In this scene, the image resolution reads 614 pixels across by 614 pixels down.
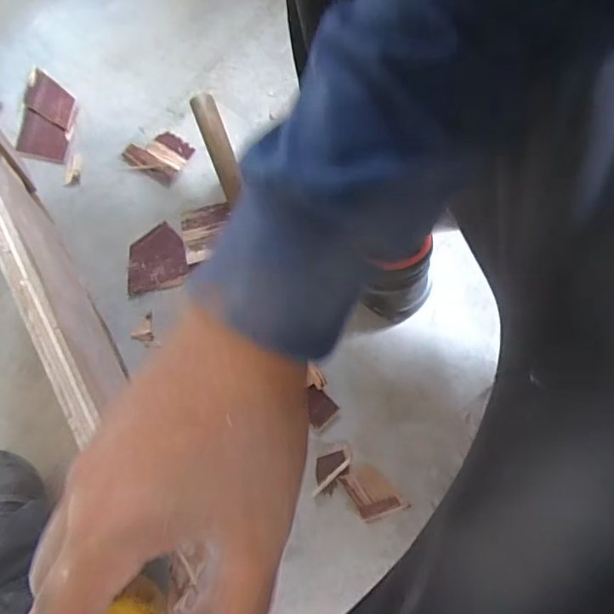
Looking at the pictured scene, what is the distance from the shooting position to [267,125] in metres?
0.742

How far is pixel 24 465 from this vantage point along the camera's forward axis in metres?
0.562

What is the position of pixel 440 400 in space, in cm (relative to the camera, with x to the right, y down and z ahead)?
(16.5, 11.5, 63.3)

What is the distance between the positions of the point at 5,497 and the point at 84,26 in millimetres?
683

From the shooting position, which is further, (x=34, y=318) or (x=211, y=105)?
(x=211, y=105)

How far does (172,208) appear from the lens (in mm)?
706

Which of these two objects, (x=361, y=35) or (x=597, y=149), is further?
(x=597, y=149)

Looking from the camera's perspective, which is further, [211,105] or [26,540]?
[211,105]

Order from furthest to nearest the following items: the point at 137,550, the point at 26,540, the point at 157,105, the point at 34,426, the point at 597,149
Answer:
the point at 157,105 > the point at 34,426 > the point at 26,540 > the point at 597,149 > the point at 137,550

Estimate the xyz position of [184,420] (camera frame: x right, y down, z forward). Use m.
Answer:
(-0.042, 0.039, 0.174)

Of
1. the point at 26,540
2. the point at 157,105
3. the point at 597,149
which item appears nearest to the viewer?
the point at 597,149

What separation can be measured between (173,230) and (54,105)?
0.273m

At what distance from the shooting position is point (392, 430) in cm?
61.8

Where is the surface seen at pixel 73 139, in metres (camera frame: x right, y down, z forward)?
(-0.333, -0.240, 0.730)

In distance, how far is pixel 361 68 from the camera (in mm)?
172

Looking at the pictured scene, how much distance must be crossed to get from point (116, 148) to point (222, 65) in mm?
205

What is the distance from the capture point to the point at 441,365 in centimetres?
63.9

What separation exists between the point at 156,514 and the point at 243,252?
9.2 cm

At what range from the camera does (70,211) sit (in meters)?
0.699

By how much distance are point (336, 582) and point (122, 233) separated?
0.507 m

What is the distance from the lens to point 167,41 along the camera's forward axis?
2.598 feet

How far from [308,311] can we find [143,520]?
0.088m

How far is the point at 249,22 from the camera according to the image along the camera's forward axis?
2.646ft
